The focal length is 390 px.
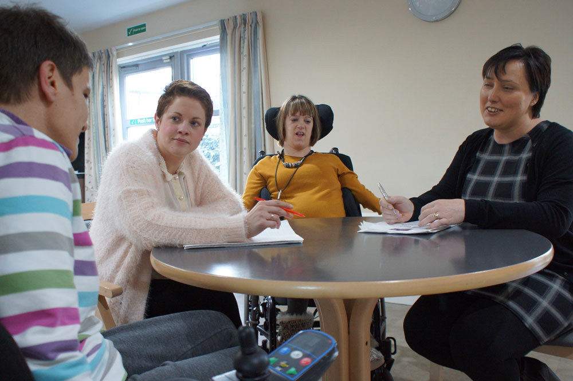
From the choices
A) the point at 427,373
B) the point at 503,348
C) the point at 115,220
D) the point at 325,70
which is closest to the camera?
the point at 503,348

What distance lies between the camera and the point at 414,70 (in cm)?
310

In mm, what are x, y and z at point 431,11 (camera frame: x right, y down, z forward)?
(1101, -1360, 2979)

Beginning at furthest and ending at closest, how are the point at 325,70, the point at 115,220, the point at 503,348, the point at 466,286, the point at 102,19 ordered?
the point at 102,19 → the point at 325,70 → the point at 115,220 → the point at 503,348 → the point at 466,286

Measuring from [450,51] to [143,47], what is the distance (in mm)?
3392

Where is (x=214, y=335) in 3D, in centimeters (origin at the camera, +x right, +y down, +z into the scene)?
(-17, 33, 90)

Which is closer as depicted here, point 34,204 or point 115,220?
point 34,204

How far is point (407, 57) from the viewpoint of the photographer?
3.12 metres

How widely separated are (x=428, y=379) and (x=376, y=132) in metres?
2.04

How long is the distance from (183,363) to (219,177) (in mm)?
917

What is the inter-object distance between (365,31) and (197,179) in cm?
239

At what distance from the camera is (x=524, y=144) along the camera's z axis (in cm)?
133

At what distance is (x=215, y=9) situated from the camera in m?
4.07

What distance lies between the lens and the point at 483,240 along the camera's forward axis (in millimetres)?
1010

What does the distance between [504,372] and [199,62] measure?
4346 millimetres

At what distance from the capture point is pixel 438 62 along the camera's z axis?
9.86 ft

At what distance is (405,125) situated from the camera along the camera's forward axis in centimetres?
316

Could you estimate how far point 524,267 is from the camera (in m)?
0.74

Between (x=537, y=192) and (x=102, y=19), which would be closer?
(x=537, y=192)

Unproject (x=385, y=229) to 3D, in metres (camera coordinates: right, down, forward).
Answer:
(0.31, 0.12, 1.23)

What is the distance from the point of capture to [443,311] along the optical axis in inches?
47.7

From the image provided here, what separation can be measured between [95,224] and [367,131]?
250cm

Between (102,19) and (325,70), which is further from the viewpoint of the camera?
(102,19)
